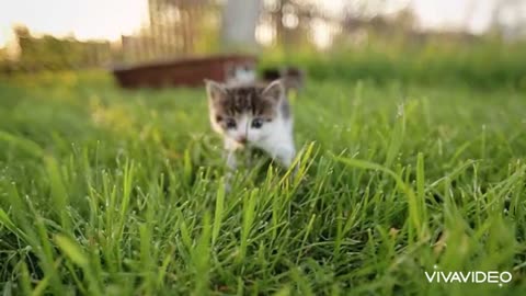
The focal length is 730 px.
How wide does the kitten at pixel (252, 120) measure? ~0.093m.
